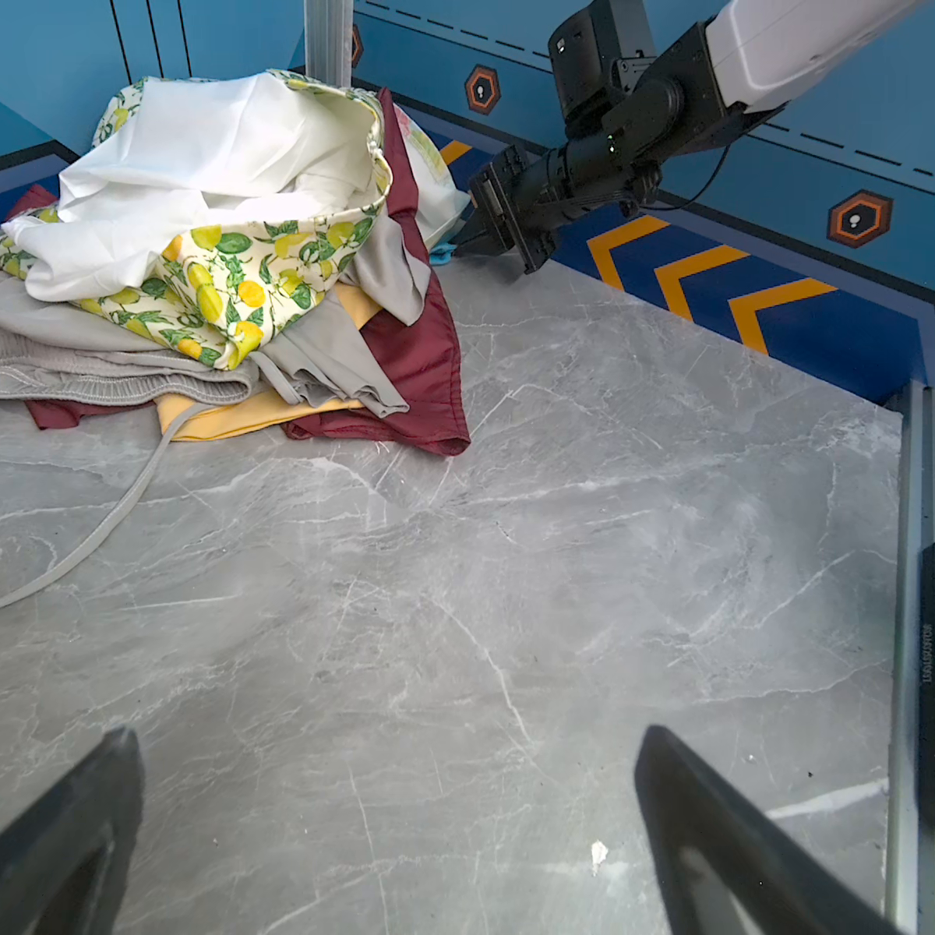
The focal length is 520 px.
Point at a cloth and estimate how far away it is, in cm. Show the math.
Position in the image: (216, 212)
Edge pixels: (111, 320), (318, 83)
Apparent size = √((318 - 111)² + (320 - 83)²) = 315 px
True size ≈ 22.2 cm
Distance from the camera = focal length × true size / apparent size = 520 × 22.2 / 315 = 36.6 cm
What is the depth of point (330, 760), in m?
0.265
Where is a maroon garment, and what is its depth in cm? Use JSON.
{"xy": [418, 352], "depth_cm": 44.5}
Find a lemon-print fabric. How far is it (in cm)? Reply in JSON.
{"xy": [231, 280], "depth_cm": 37.6}
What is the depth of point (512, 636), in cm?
31.4
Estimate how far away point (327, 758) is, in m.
0.265
